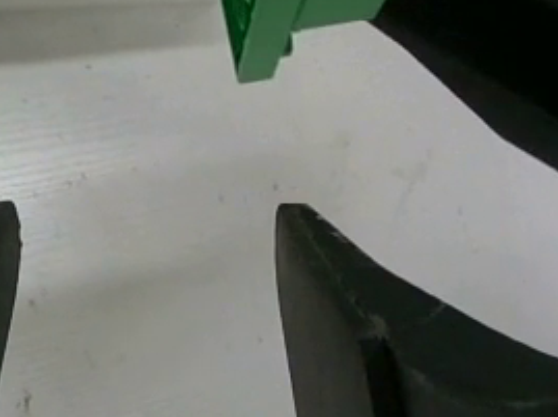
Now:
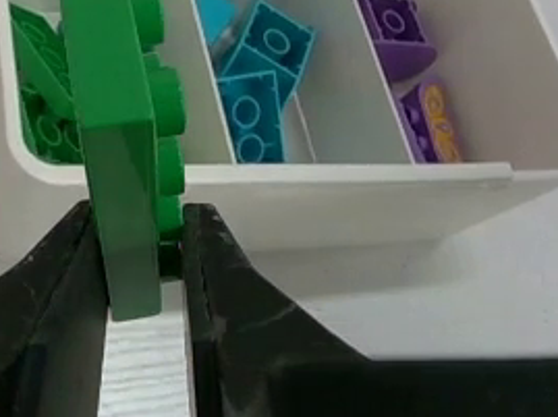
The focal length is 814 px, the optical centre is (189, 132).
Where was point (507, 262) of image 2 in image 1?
hidden
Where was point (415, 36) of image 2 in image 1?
out of view
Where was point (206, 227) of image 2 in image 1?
on the gripper
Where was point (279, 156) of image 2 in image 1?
out of view
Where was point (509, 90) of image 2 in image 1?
out of view
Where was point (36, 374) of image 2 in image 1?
on the gripper
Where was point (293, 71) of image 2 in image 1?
out of view
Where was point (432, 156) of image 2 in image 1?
out of view
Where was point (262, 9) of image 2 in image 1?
out of view
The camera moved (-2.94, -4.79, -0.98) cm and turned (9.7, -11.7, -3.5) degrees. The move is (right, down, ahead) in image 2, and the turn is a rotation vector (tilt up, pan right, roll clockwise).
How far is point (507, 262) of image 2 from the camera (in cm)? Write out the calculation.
Match in image 1: hidden, so can't triangulate
Depth ≈ 42.8 cm
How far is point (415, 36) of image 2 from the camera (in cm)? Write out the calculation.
Match in image 1: out of view, so can't triangulate
Depth ≈ 42.0 cm
